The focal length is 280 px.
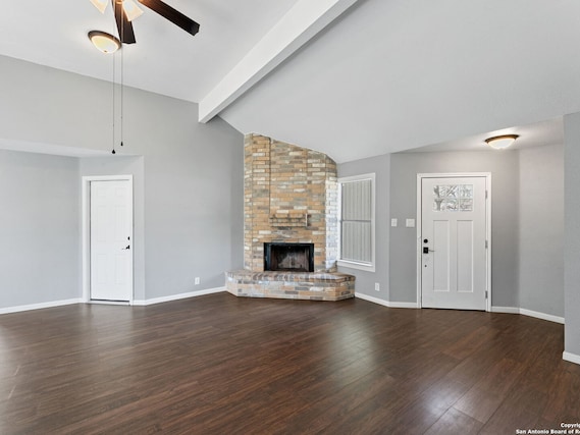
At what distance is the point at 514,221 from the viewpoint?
4.17 m

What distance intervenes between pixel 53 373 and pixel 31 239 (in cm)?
269

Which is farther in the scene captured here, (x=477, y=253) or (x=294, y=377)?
(x=477, y=253)

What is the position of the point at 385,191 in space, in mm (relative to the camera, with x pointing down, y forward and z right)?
(-419, 4468, 1508)

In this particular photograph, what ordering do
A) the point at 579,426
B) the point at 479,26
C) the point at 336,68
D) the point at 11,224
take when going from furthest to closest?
the point at 11,224
the point at 336,68
the point at 479,26
the point at 579,426

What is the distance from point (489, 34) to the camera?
2332 mm

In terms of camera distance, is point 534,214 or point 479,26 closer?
point 479,26

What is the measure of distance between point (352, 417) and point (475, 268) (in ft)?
10.9

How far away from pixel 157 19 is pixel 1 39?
1.91 meters

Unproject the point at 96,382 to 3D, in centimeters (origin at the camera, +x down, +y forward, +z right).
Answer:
(140, 227, -164)

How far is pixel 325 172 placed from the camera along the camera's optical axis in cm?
509

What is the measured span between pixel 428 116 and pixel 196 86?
3.31m

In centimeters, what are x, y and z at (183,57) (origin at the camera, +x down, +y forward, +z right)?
(-201, 342, -134)

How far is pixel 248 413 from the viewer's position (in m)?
1.97

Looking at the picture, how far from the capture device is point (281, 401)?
209 centimetres

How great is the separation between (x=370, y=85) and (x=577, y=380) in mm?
3356

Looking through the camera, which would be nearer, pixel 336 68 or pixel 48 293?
pixel 336 68

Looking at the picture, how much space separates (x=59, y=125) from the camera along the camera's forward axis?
11.9 ft

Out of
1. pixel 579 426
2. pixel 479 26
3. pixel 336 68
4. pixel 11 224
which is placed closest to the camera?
pixel 579 426

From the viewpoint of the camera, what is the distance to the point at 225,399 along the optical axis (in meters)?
2.10

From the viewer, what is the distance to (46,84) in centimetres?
352

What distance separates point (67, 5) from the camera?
2528mm

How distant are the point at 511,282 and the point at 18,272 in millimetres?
7246
